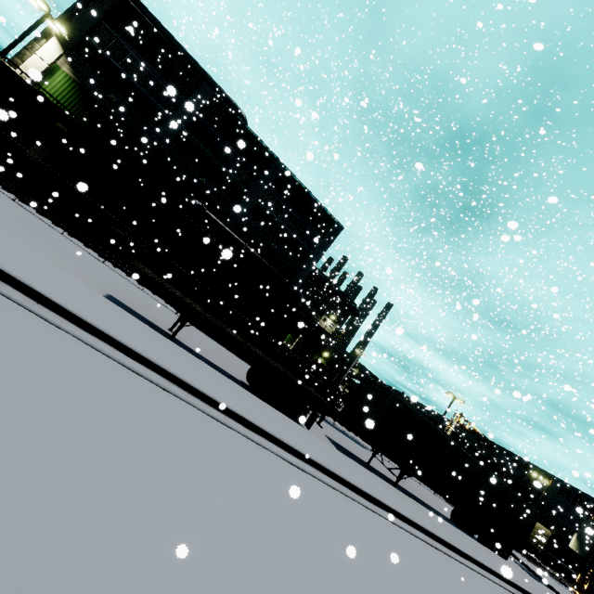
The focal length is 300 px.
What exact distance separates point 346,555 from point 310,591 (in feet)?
6.11

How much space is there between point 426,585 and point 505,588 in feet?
28.8

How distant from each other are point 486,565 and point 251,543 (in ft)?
43.7

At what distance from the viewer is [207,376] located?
8.41 m

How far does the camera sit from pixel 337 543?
5355 millimetres

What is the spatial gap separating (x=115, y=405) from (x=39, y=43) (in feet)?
96.1

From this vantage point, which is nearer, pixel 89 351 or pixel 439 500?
pixel 89 351

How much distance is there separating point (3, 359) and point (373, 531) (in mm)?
8190

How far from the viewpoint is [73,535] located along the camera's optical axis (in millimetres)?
2373

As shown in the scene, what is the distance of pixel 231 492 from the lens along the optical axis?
4488 millimetres

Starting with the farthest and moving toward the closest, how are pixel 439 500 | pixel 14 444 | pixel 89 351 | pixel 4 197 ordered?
pixel 439 500
pixel 4 197
pixel 89 351
pixel 14 444

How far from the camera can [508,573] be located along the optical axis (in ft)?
15.5

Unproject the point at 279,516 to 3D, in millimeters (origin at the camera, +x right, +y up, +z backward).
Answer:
(-278, -3551, -4805)

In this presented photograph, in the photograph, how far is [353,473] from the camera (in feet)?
32.8

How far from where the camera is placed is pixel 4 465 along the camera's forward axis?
2500 mm

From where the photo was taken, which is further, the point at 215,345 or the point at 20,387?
the point at 215,345

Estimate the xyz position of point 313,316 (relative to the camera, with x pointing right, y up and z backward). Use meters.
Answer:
(2.38, -2.79, -43.56)

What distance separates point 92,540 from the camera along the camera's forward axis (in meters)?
2.44

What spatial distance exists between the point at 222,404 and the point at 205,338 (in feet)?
30.7

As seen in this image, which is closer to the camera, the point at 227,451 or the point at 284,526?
the point at 284,526

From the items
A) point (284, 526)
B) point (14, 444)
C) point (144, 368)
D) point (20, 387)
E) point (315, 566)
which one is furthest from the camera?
point (144, 368)

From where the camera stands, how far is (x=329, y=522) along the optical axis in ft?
19.3

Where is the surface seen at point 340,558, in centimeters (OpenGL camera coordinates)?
(72, -435, -494)
